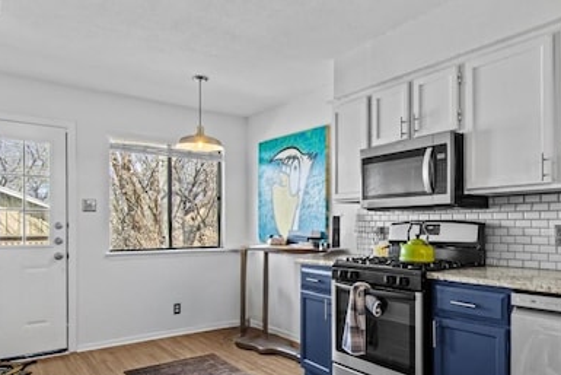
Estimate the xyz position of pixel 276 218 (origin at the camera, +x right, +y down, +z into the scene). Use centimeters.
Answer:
(-3, 33, 503)

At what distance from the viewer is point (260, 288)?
5.25 m

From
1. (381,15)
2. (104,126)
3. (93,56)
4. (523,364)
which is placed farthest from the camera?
(104,126)

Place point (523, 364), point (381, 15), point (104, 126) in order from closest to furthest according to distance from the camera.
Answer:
point (523, 364) → point (381, 15) → point (104, 126)

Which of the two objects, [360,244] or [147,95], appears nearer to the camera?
[360,244]

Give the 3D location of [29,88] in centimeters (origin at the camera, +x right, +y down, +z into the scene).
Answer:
(-213, -84, 443)

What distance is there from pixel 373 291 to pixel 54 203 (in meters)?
3.09

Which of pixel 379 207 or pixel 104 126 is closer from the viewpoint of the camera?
pixel 379 207

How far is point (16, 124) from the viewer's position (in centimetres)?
435

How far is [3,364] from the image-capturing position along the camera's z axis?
13.2 feet

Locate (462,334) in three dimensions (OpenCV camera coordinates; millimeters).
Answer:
(914, 738, 2254)

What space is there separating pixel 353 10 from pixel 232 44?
3.21 feet

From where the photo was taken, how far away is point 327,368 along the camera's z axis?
3194 millimetres

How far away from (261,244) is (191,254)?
0.74 m

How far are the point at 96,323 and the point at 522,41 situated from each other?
4193 millimetres

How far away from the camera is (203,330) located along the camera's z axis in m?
5.11

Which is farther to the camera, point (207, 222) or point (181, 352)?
point (207, 222)

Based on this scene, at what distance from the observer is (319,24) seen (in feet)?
10.3

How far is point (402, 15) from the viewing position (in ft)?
9.76

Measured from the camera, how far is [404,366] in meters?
2.52

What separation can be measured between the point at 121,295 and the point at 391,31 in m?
3.44

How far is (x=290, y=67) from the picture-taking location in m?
3.96

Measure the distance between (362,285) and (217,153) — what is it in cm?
310
